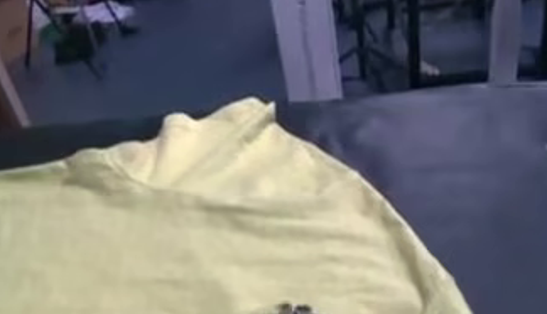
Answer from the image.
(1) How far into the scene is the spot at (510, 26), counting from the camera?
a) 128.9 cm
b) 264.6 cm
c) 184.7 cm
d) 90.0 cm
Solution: a
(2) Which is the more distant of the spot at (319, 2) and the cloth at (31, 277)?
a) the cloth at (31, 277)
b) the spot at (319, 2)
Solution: b
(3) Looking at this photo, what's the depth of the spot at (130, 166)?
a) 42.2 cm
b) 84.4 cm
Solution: a
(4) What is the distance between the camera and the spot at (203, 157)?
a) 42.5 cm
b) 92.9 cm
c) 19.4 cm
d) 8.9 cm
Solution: a
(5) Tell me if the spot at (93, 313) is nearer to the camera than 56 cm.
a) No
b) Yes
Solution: b
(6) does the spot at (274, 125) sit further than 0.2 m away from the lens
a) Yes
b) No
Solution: a
